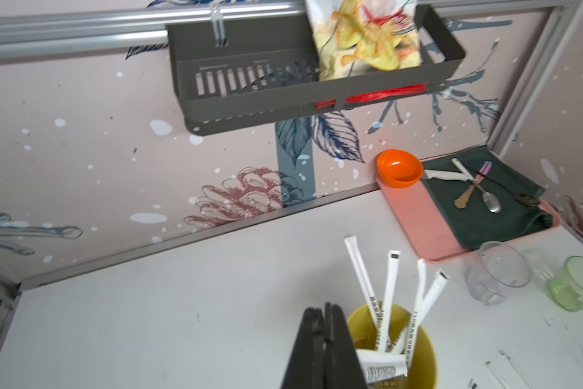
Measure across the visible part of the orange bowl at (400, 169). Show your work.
Actual size ≈ 11.4 cm
Opposite edges: (377, 169), (422, 169)
Size in the image = 422 - 377 = 45 px
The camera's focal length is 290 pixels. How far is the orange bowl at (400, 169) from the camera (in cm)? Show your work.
Depth = focal length · actual size / size in the image = 290 · 11.4 / 45 = 73.5 cm
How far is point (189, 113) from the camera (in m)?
0.318
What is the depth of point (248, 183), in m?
0.641
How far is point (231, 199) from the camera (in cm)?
64.6
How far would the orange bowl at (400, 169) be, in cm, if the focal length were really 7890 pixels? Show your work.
Depth = focal length · actual size / size in the image = 7890 · 11.4 / 45 = 1998.8 cm
